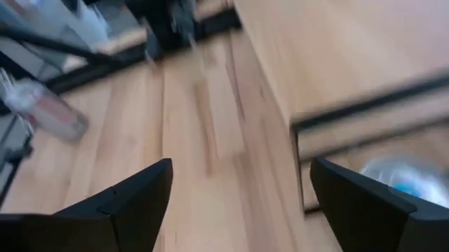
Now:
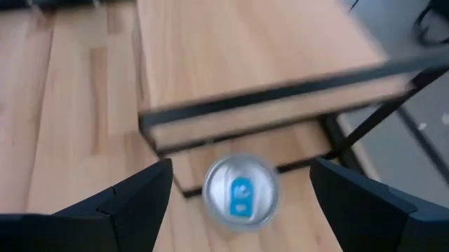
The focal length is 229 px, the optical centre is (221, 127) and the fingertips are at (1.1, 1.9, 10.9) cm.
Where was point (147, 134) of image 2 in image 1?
[297, 139]
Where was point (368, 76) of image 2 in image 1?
out of view
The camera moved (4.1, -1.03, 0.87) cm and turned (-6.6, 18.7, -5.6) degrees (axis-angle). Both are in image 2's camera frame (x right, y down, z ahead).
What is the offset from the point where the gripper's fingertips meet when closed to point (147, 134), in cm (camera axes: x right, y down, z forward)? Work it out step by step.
Match in image 1: (297, 139)
Lens distortion: small
Corrected for the turn = (297, 139) rotated by (6.6, -18.7, 5.6) degrees = (219, 116)
Shift in x = 219 - 147 = 72 px
Pixels from centre = 219 - 221 = -2 px
Depth = (focal length * move right - pixels from centre * move ahead) / shift = (229 * 4.1 - (-2) * 0.87) / 72 = (938.9 - (-1.74)) / 72 = 940.64 / 72 = 13.1 cm
Right of the camera = (x - centre x) * depth / focal length = (147 - 221) * 13.1 / 229 = -4.2 cm
Down from the camera = (y - centre y) * depth / focal length = (134 - 127) * 13.1 / 229 = 0.4 cm
From the fingertips = (right, down, depth) - fingertips = (-4.2, 0.4, 13.1) - (1.1, 1.9, 10.9) = (-5.3, -1.5, 2.2) cm
If I closed now, would that point be between the fingertips? no
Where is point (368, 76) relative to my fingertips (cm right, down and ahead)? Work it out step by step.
Match in image 1: out of view, so can't triangulate
Estimated depth: about 13.9 cm
Right of the camera = (x - centre x) * depth / focal length = (368 - 221) * 13.9 / 229 = 8.9 cm
Down from the camera = (y - centre y) * depth / focal length = (76 - 127) * 13.9 / 229 = -3.1 cm
From the fingertips = (right, down, depth) - fingertips = (8.9, -3.1, 13.9) - (1.1, 1.9, 10.9) = (7.8, -5.0, 3.0) cm
If I closed now, would that point be between the fingertips? no
